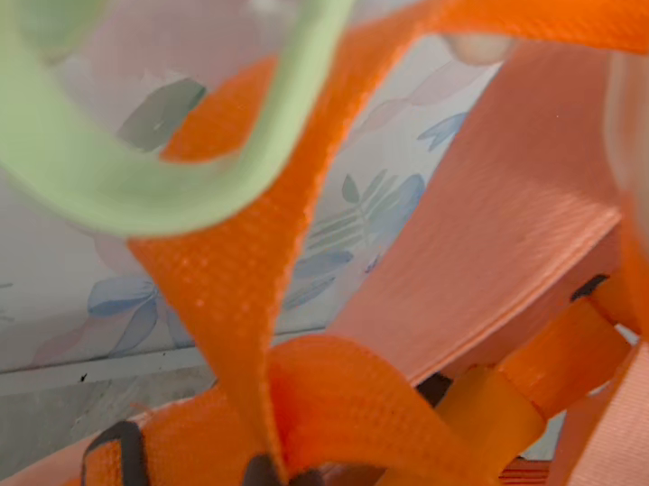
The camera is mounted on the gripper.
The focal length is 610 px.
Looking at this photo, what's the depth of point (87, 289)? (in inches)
19.7 inches
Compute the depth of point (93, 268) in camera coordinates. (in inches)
19.1 inches
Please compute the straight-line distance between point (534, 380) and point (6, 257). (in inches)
14.3 inches
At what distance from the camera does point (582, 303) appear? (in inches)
9.2 inches
